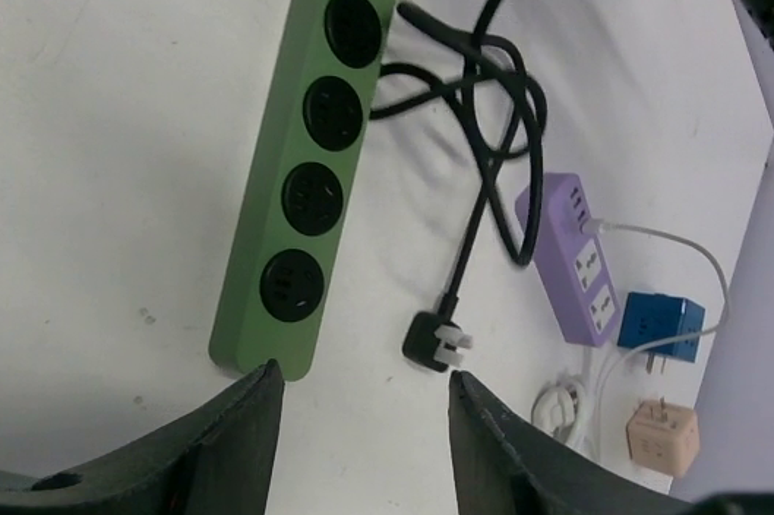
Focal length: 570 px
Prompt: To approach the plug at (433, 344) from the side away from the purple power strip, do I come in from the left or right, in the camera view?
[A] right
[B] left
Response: [B] left

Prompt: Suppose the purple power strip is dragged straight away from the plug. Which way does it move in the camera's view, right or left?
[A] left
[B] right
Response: [B] right

